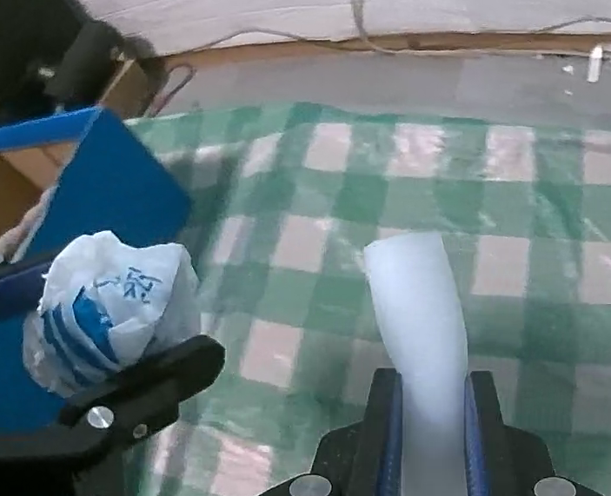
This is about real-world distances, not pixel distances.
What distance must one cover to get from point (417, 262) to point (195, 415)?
0.211 m

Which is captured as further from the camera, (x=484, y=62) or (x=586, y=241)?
(x=484, y=62)

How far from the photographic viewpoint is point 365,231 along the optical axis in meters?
0.319

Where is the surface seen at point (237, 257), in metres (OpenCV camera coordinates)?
(-0.043, 0.006, 0.338)

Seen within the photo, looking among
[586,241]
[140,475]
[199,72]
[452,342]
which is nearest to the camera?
[452,342]

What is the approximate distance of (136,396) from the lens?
0.146m

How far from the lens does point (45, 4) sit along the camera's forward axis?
1073 millimetres

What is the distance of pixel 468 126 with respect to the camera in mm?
310

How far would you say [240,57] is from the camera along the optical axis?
45.02 inches

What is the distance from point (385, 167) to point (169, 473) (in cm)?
22.6

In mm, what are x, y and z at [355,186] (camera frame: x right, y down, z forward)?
(30, -38, 333)

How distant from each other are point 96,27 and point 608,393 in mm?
1229

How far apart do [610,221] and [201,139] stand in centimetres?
31.4

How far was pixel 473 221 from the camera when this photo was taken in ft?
0.968

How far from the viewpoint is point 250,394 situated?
29.3cm

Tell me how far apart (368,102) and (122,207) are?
2.115 feet

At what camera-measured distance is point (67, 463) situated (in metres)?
0.117

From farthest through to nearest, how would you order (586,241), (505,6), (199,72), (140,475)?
(199,72) → (505,6) → (140,475) → (586,241)

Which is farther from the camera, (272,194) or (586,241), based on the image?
(272,194)

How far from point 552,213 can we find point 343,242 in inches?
4.83

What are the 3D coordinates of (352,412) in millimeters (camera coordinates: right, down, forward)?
(23, 87, 276)

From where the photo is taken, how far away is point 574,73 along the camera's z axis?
0.764 m

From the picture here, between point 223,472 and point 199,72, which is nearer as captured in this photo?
point 223,472
